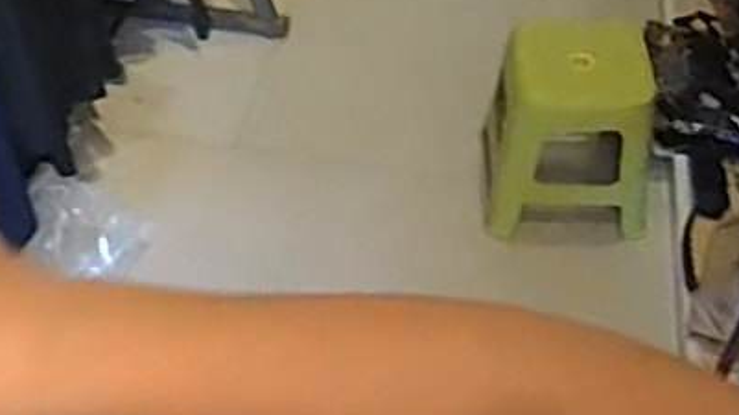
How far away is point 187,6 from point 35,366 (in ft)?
6.955

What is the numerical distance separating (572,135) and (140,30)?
1.036m

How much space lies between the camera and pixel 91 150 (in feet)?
7.006

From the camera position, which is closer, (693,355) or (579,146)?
(693,355)

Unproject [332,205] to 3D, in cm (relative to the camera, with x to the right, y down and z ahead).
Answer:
(-7.1, -0.3, 210.8)

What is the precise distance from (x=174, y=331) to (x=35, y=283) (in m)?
0.049

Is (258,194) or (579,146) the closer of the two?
(579,146)

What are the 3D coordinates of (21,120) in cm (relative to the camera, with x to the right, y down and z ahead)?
(-48.5, -12.1, 151.6)

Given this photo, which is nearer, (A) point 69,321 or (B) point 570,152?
(A) point 69,321

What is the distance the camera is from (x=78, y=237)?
6.077 ft

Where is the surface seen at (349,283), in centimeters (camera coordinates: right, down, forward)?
(-3.7, 15.0, 204.6)

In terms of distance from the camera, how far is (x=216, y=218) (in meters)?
2.072

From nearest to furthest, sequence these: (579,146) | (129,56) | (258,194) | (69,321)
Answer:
(69,321)
(579,146)
(258,194)
(129,56)

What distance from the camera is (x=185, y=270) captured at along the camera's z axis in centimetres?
203.5

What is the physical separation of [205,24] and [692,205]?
3.906ft

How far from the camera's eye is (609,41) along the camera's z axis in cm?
177.4

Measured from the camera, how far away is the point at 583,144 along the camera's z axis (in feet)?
6.127

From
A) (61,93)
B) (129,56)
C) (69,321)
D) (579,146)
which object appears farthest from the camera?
(129,56)

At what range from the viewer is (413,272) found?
2.089 m

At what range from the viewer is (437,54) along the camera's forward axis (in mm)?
2427

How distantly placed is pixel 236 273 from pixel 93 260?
0.987ft

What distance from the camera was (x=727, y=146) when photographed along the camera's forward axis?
188.5cm

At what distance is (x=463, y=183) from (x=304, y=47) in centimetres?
48.5
